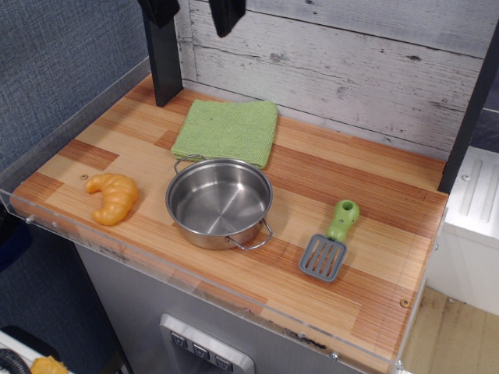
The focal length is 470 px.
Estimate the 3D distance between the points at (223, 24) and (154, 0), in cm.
6.1
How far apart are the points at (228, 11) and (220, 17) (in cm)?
0.8
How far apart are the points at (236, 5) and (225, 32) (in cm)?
2.1
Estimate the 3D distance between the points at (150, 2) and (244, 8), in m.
0.07
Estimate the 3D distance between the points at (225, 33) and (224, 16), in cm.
1.5
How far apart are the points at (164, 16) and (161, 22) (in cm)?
0.5
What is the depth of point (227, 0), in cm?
29.8
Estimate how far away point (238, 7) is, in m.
0.32
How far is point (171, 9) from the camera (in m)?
0.35
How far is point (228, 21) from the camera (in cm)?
31.1
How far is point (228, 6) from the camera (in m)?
0.30
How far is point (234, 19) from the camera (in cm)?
32.4
